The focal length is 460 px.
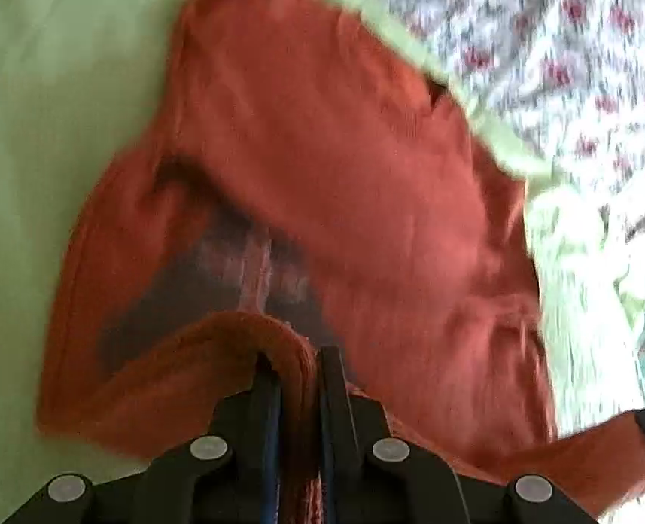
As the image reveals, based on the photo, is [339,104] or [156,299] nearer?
[156,299]

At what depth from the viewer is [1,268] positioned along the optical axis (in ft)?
0.558

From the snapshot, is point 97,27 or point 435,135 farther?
point 435,135

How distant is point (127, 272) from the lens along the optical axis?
21.1 cm

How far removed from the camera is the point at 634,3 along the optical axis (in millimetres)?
447

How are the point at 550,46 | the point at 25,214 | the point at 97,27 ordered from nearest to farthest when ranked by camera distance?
1. the point at 25,214
2. the point at 97,27
3. the point at 550,46

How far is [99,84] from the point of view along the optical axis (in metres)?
0.238

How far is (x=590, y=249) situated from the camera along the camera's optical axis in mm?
747

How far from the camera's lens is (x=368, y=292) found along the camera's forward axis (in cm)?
33.4

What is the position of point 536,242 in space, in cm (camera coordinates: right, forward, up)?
(30.3, 61.1, 2.5)

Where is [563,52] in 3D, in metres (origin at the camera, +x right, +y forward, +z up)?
(0.321, 0.507, 0.269)

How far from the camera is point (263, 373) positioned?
105 millimetres

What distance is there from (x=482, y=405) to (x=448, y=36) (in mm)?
421

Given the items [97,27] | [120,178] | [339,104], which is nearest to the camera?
[120,178]

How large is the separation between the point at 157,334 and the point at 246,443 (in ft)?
0.478

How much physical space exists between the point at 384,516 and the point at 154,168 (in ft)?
0.689

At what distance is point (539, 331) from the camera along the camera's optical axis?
0.494 meters

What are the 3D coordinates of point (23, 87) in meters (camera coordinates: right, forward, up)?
(-0.163, 0.202, 0.093)

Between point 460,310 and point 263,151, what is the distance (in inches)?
9.00

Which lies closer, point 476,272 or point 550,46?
point 476,272

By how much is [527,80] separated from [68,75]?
0.551m

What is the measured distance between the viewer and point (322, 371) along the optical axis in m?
0.106

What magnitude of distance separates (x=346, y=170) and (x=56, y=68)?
0.228 m
